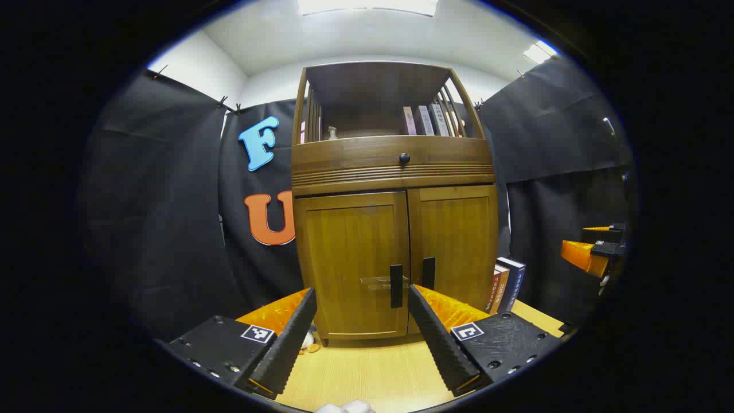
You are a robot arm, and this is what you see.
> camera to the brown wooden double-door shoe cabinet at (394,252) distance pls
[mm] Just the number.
420
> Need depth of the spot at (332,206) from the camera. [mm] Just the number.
414
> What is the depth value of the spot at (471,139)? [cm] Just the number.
42.1
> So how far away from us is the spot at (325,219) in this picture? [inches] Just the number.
16.3
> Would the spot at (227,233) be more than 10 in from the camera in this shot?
yes
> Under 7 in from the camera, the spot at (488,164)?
no
